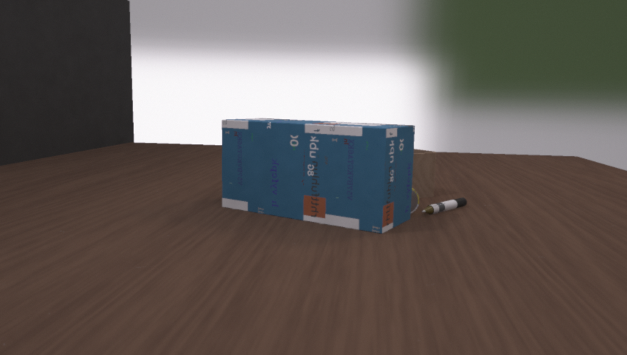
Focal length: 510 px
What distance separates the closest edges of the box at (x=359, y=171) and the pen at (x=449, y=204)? Around 0.023 meters.
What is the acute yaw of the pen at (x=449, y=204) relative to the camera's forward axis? Around 46 deg.
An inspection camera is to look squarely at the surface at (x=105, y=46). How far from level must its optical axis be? Around 0 deg.
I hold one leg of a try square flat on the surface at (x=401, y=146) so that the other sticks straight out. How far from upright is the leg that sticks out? Around 90 deg.
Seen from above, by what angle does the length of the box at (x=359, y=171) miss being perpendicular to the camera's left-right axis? Around 59 deg.
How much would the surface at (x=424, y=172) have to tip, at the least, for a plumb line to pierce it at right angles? Around 90 deg.
